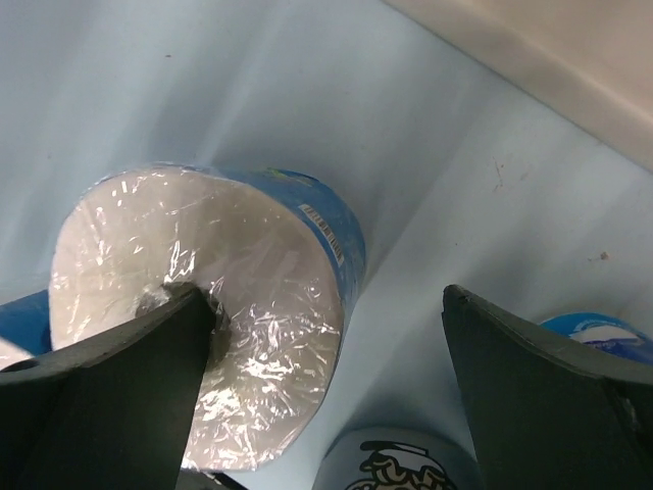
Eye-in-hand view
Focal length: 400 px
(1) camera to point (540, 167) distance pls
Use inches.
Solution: Approx. 7.9 inches
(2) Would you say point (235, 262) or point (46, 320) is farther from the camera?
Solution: Point (46, 320)
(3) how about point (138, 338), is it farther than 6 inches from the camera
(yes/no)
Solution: No
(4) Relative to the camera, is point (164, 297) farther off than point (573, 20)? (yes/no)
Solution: No
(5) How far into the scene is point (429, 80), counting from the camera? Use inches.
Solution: Approx. 7.9 inches
